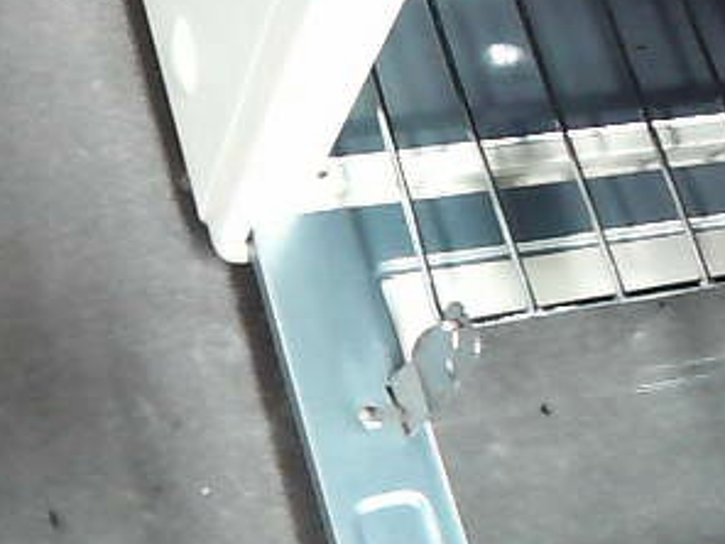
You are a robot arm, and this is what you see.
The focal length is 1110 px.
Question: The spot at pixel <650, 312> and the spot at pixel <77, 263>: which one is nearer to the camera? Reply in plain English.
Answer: The spot at pixel <650, 312> and the spot at pixel <77, 263> differ in depth, and the closer of them is the spot at pixel <77, 263>.

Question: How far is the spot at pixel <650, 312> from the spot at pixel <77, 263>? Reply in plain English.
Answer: The distance separating the spot at pixel <650, 312> and the spot at pixel <77, 263> is roughly 18.2 centimetres.

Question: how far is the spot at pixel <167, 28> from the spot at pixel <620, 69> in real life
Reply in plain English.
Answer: The vector from the spot at pixel <620, 69> to the spot at pixel <167, 28> has a length of 15.2 centimetres.

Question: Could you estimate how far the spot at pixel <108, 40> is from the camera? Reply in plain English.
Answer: The z-distance from the camera to the spot at pixel <108, 40> is 35.5 centimetres.

